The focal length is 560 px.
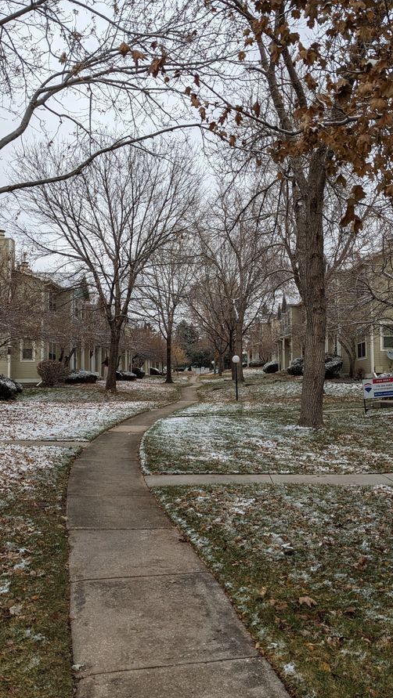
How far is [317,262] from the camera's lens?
41.0 feet

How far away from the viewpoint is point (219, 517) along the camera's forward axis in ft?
19.8

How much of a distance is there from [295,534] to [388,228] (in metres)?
11.2

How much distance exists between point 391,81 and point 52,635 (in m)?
3.83

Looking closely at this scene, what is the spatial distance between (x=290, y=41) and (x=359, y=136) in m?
1.70

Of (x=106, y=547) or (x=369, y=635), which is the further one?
(x=106, y=547)

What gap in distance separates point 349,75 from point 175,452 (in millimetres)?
7138

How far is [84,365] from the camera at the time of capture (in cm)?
4587

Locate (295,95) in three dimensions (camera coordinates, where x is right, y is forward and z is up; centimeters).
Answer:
(218, 1247, 556)

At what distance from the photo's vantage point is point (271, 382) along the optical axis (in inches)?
1187

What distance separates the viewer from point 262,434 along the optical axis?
39.8 feet

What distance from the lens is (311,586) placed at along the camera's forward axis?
425 cm

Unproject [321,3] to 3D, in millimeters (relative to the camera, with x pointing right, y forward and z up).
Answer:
(935, 4262, 2587)

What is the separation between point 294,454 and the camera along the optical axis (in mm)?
10064

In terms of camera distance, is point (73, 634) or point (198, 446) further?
point (198, 446)

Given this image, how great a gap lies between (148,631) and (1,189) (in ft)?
19.2

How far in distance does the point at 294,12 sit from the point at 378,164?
1.81 metres

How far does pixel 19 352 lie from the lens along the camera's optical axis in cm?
3163

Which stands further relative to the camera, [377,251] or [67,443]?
[377,251]

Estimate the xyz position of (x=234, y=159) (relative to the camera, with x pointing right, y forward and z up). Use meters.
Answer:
(0.63, 9.42, 3.16)

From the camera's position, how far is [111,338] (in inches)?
1052

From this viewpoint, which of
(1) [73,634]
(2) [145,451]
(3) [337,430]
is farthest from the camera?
(3) [337,430]

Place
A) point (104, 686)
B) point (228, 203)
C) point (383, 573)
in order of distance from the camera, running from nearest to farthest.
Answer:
point (104, 686), point (383, 573), point (228, 203)
